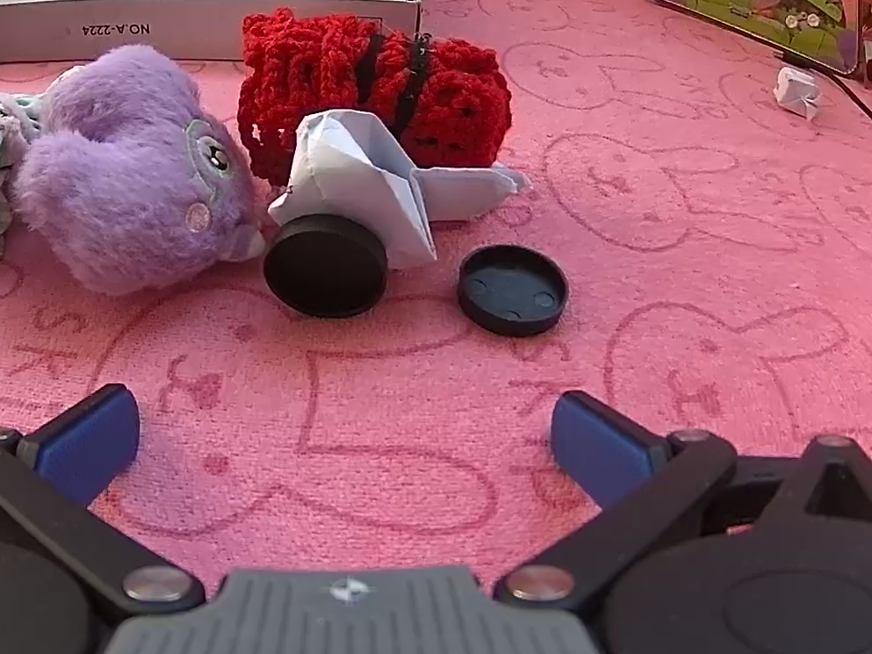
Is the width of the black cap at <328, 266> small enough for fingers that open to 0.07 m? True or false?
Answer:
True
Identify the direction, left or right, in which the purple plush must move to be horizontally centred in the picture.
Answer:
Right
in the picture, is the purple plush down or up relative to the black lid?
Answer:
Up
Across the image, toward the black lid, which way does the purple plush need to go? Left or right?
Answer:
Right
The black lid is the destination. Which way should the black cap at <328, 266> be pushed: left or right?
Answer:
Right
